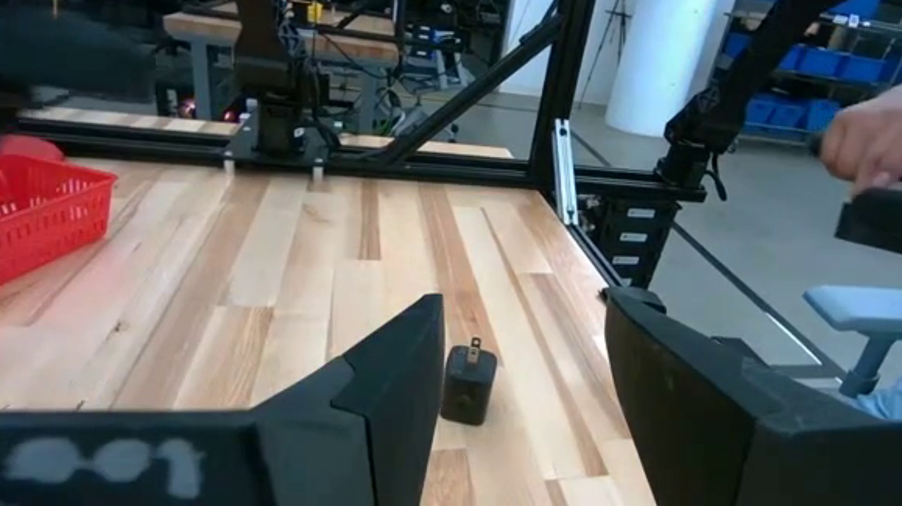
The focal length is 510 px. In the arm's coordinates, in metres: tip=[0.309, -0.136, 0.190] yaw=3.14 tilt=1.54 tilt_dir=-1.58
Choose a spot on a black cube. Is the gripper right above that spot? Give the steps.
Black cube: pixel (468, 385)
Where the gripper would land: below the image
Error right in the image: about 0.008 m
Error up in the image: about 0.166 m
Image right, in the arm's axes = (cos(yaw), sin(yaw)) = (cos(3.14), sin(3.14)) = (-1.000, 0.002)
Image up, in the arm's axes = (-sin(yaw), cos(yaw)) = (-0.002, -1.000)
Move = error right * image right + error up * image up = 0.008 * (-1.000, 0.002) + 0.166 * (-0.002, -1.000) = (-0.008, -0.166) m
Target = tip + move = (0.309, -0.136) + (-0.008, -0.166) = (0.301, -0.302) m
Length of the move = sqrt((-0.008)^2 + (-0.166)^2) = 0.166 m
Lined up (within 0.02 m)? 0.166 >= 0.02, so no
